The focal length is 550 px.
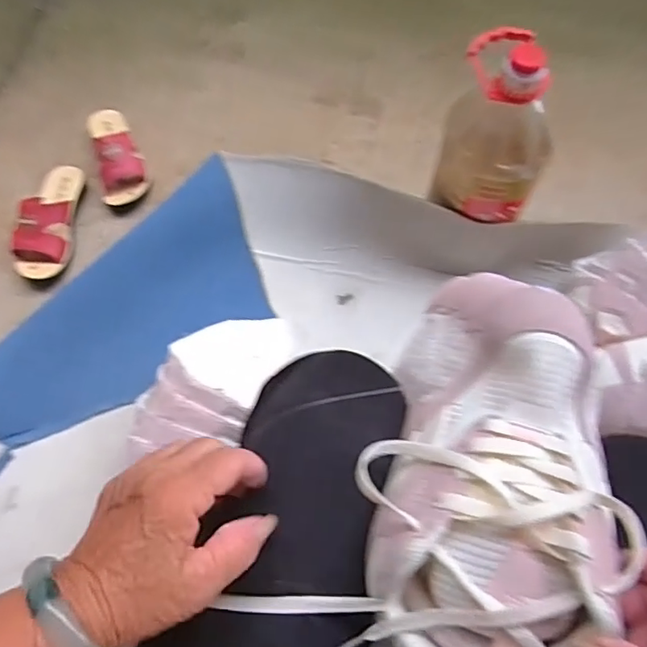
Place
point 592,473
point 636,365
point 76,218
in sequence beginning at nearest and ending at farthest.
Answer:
1. point 592,473
2. point 636,365
3. point 76,218

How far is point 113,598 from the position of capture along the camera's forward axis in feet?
0.802

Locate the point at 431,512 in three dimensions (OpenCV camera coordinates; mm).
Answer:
(57, 99, 286)

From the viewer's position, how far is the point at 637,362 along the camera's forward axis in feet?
2.350

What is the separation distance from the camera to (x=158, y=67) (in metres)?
1.144

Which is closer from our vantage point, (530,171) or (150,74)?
(530,171)

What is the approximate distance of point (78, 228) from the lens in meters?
0.948

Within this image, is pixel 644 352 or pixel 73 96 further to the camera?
pixel 73 96

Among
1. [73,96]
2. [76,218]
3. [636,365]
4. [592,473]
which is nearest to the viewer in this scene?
[592,473]

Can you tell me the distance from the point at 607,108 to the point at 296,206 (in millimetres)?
829

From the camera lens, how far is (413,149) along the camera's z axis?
1.032 metres

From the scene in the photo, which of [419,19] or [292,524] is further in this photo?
[419,19]

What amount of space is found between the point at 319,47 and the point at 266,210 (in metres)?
0.486

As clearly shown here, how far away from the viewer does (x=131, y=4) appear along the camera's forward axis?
123.1cm

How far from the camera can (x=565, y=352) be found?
309 millimetres

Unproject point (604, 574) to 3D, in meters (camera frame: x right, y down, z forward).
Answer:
(0.140, 0.125, 0.273)

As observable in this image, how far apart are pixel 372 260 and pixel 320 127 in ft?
1.154

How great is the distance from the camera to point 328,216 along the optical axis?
881 millimetres

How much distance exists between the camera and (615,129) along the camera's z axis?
1236 millimetres

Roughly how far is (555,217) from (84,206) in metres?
0.799

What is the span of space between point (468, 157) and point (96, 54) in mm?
850

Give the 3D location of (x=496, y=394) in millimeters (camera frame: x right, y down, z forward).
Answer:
(102, 42, 321)

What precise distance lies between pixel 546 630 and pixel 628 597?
1.99 inches
